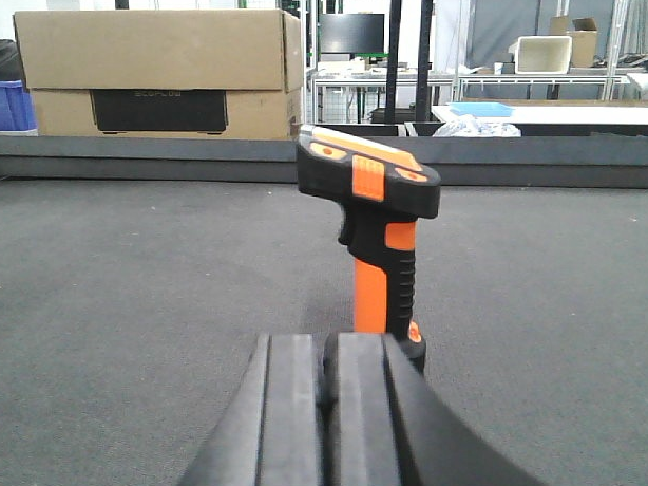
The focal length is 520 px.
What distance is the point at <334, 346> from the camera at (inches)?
approx. 4.5 inches
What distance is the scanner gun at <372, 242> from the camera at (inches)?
approx. 13.7 inches
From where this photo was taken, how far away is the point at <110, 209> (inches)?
approx. 31.7 inches
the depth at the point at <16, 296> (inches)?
approx. 20.9 inches
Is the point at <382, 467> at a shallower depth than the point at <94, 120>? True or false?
true
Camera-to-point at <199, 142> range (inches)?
approx. 37.2 inches
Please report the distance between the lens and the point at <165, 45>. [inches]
approx. 36.0 inches
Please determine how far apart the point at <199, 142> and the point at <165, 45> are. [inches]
approx. 6.9 inches
